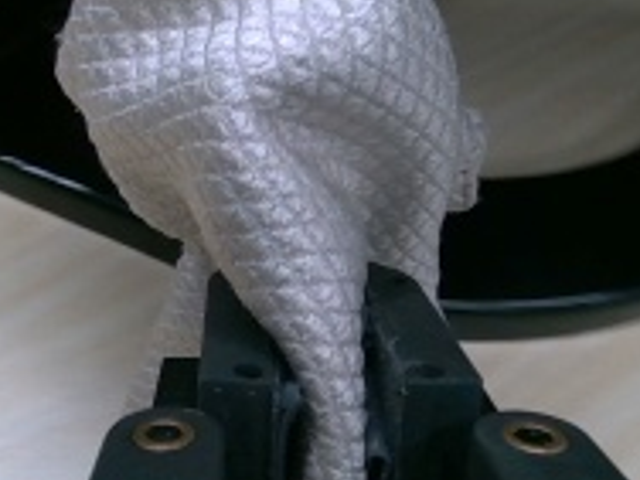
Where along the depth axis is the surface at 277,56, counting from the camera? No need to be exact. -> That's 3 inches.
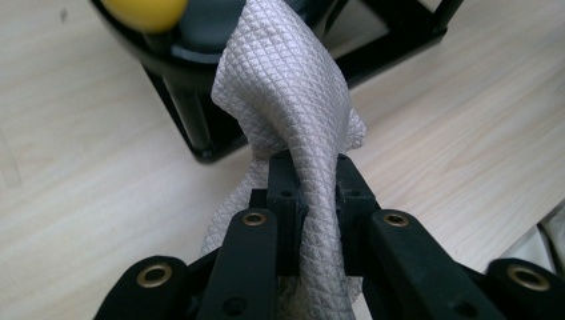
Where along the depth axis is the surface at 68,296, counting from the camera? No need to be exact. -> That's 7 inches.
